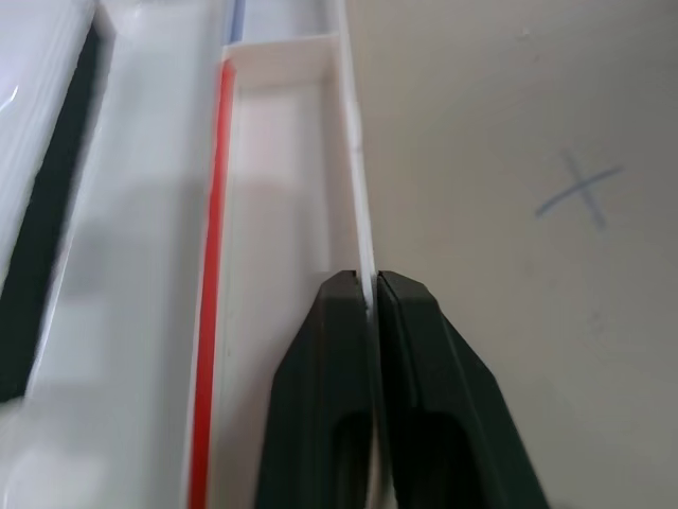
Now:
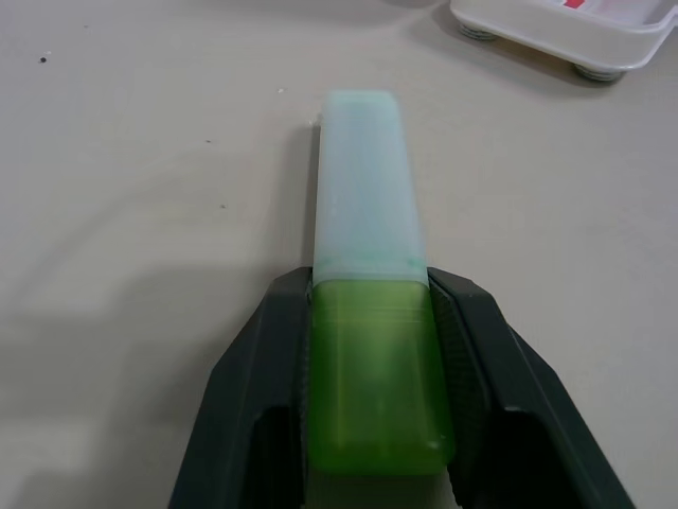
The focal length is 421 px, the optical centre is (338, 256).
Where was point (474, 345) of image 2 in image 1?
on the gripper
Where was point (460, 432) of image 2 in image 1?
on the gripper
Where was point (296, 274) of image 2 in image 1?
on the gripper
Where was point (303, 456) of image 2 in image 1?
on the gripper
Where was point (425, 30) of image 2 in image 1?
out of view
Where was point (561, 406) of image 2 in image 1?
on the gripper
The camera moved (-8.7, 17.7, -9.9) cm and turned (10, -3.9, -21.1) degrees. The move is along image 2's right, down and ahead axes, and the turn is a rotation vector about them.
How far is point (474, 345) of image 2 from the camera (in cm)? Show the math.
Same point in image 1: it moves with the camera, so can't triangulate
Depth ~ 6.7 cm
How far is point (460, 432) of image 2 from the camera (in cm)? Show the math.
Same point in image 1: it moves with the camera, so can't triangulate
Depth ~ 6.9 cm
